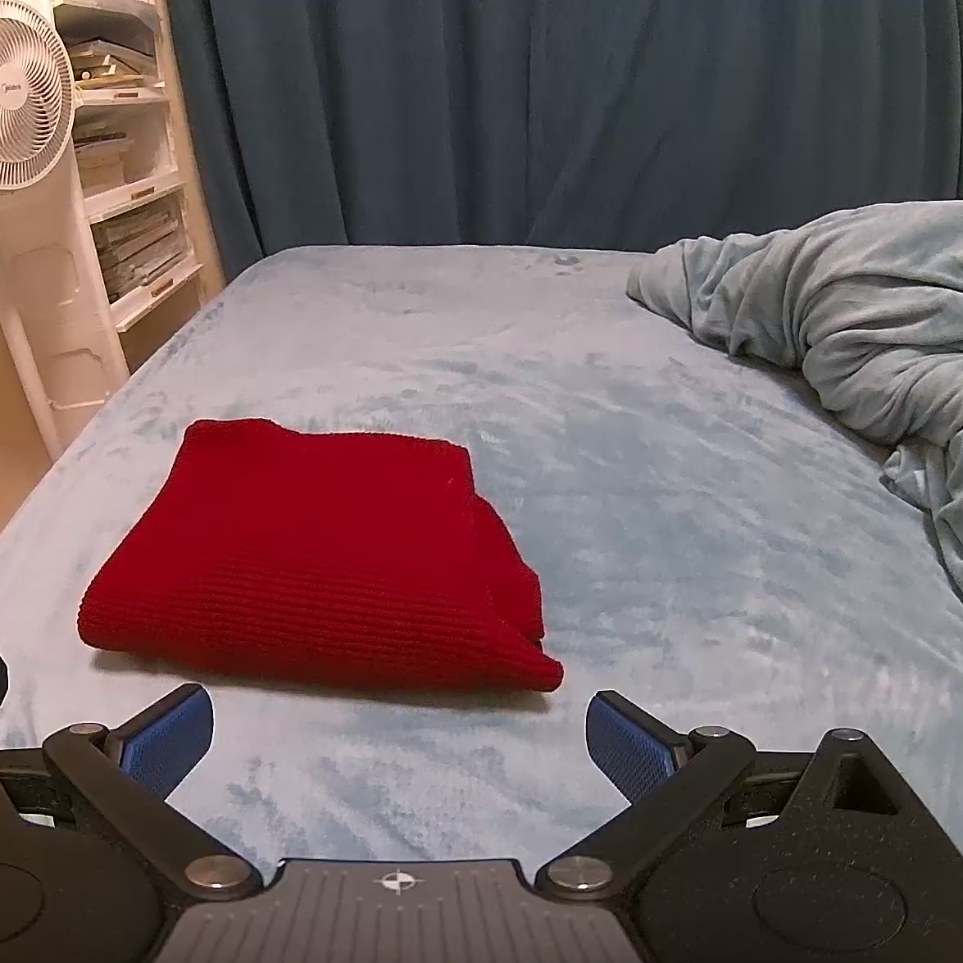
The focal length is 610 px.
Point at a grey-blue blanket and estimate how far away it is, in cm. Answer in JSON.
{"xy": [836, 293], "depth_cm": 58.0}
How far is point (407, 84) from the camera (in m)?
1.096
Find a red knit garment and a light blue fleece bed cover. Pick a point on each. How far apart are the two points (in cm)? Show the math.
Red knit garment: at (353, 560), depth: about 41.1 cm
Light blue fleece bed cover: at (726, 560), depth: about 49.3 cm
Gap across the image: about 32.3 cm
Depth gap = 49.3 - 41.1 = 8.2 cm
Distance = sqrt(gap across the image^2 + depth gap^2) = sqrt(32.3^2 + 8.2^2) = 33.3 cm
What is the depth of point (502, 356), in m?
0.832
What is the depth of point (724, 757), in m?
0.079
